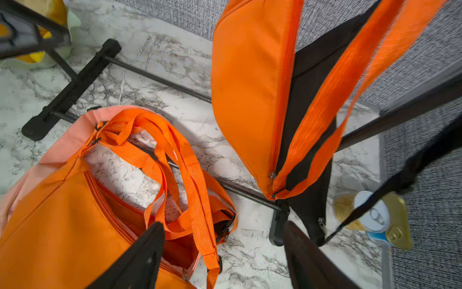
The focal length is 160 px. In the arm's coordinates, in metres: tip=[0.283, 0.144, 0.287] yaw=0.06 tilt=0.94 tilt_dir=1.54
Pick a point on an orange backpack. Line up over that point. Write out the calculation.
Orange backpack: pixel (71, 228)
Spot straight below the gripper: (211, 230)
Gap right in the picture ≈ -0.219 m
Gap up in the picture ≈ 0.000 m
Picture right, in the arm's axes = (cos(yaw), sin(yaw)) = (cos(0.06), sin(0.06)) = (0.998, 0.060)
Picture up, in the arm's axes = (-sin(yaw), cos(yaw)) = (-0.060, 0.998)
Move = gap right · picture right + gap up · picture up = -0.219 · (0.998, 0.060) + 0.000 · (-0.060, 0.998) = (-0.219, -0.013) m
Target = tip + move = (0.283, 0.144) + (-0.219, -0.013) = (0.064, 0.131) m
Length of the move = √((-0.219)² + (-0.013)²) = 0.219 m
Lined up before the move (within 0.02 m)? 0.219 ≥ 0.02, so no
